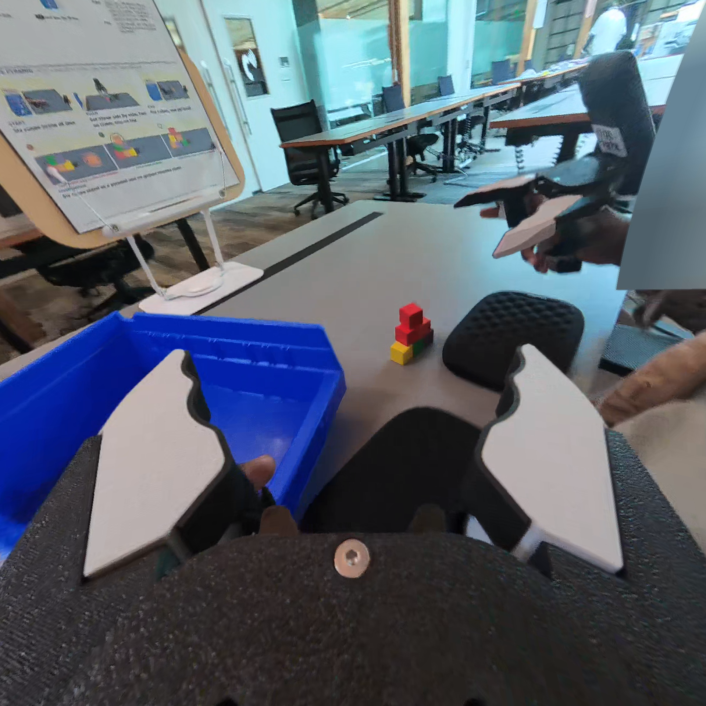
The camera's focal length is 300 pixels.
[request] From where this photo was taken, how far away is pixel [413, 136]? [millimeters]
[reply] 3312 mm
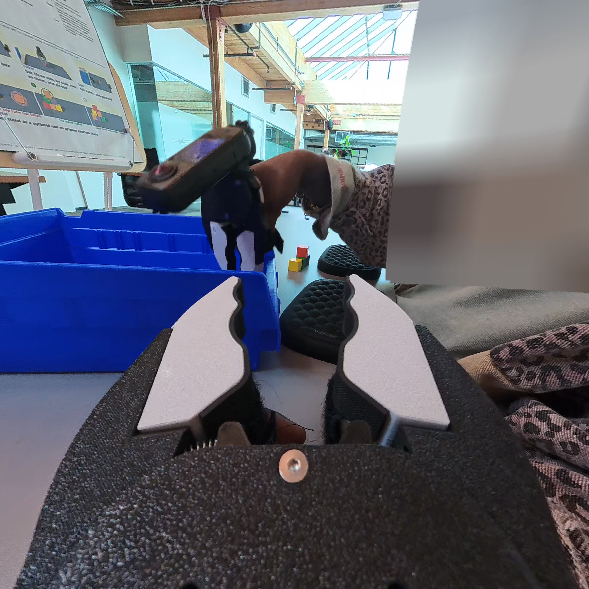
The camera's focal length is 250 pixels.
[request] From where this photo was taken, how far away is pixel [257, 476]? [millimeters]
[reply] 48 mm
